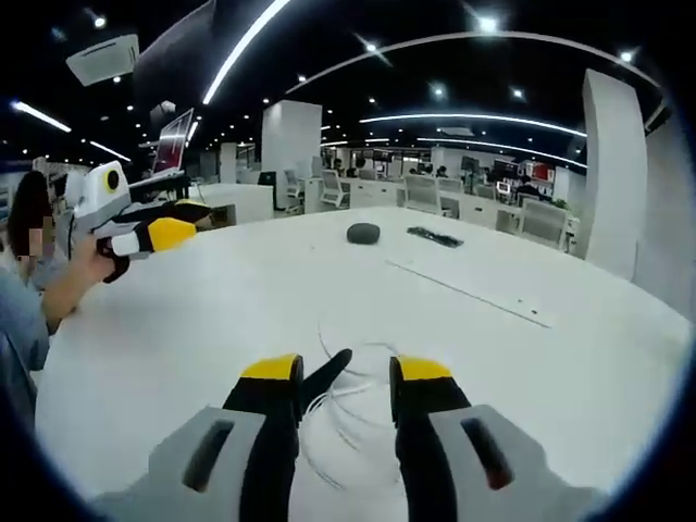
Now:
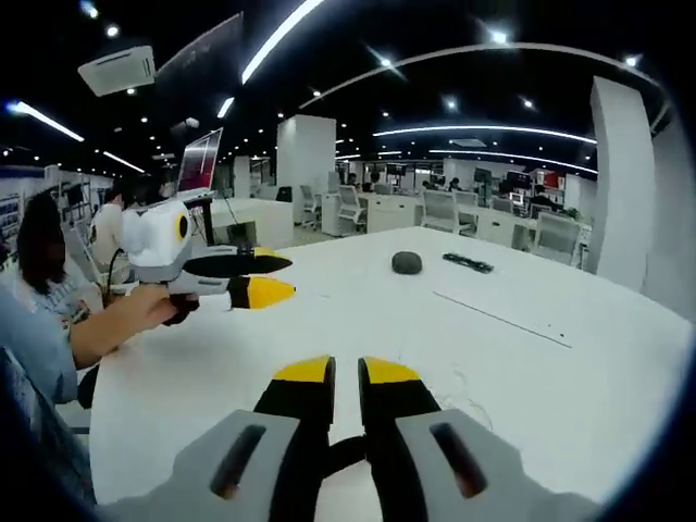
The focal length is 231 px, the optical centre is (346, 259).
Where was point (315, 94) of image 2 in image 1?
[301, 79]
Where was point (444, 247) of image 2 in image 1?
[410, 221]
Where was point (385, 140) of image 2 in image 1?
[372, 127]
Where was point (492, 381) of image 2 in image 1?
[432, 357]
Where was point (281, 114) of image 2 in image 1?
[266, 100]
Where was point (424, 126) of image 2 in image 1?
[412, 113]
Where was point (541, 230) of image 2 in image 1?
[524, 216]
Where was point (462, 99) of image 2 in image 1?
[450, 87]
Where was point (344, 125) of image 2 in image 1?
[330, 111]
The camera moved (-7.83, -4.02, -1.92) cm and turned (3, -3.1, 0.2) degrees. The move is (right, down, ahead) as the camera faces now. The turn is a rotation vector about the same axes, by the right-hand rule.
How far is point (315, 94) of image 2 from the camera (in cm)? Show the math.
In image 1: (301, 79)
Lens distortion: too large to triangulate
Depth ≈ 336.5 cm
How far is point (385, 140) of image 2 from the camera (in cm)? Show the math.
In image 1: (372, 127)
Lens distortion: too large to triangulate
Depth ≈ 493.8 cm
